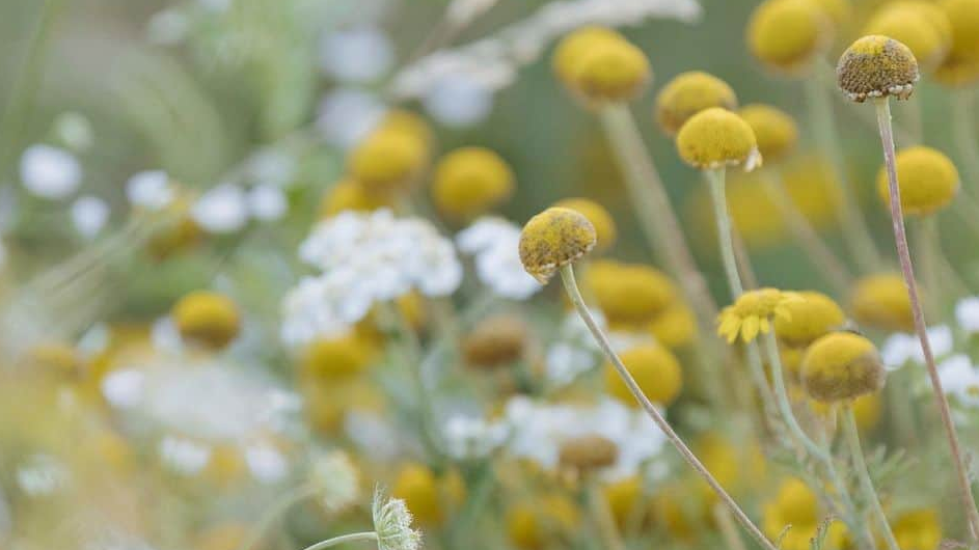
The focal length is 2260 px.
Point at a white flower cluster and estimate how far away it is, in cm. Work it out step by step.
Location: (365, 270)
Edges: (282, 308), (441, 237)
Size in the image = √((441 - 282)² + (308 - 237)²) = 174 px
Real size ≈ 3.6 cm
Distance = focal length · real size / size in the image = 2260 · 3.6 / 174 = 46.8 cm
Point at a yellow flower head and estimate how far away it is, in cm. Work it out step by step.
Location: (877, 70)
Edges: (837, 70), (919, 69)
Size in the image = √((919 - 837)² + (70 - 69)²) = 82 px
Real size ≈ 1.3 cm
Distance = focal length · real size / size in the image = 2260 · 1.3 / 82 = 35.8 cm
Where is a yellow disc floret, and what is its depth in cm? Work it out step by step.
Location: (717, 141)
Edges: (676, 136), (757, 146)
Size in the image = √((757 - 676)² + (146 - 136)²) = 82 px
Real size ≈ 1.4 cm
Distance = focal length · real size / size in the image = 2260 · 1.4 / 82 = 38.6 cm
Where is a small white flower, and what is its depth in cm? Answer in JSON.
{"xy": [395, 532], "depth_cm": 35.2}
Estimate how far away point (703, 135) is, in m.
0.39
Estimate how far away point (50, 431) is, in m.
0.46
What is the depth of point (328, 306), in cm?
46.4
